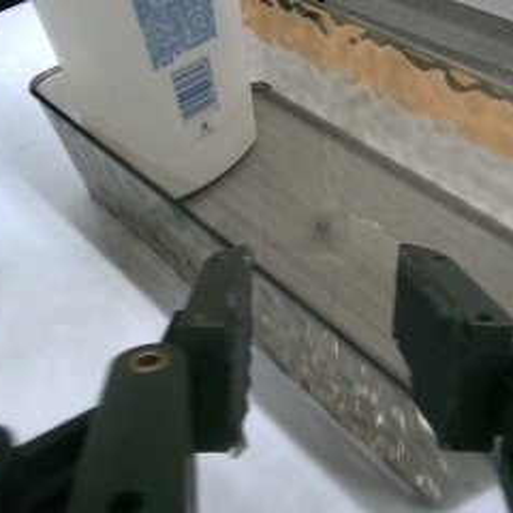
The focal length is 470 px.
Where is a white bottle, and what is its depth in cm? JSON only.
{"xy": [150, 52], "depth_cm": 20.3}
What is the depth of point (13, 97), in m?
0.35
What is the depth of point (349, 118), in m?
0.30
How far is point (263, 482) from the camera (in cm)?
19.0
